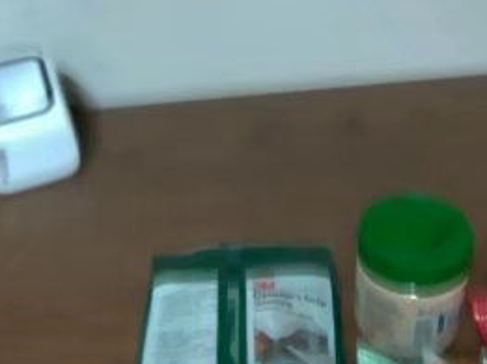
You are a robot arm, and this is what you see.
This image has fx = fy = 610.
The breadth of the green-lidded jar is about 6.2 centimetres.
Taking its longest dimension, the green-lidded jar measures about 10.1 centimetres.
From where the picture was taken, the green-lidded jar is about 36.1 centimetres away.
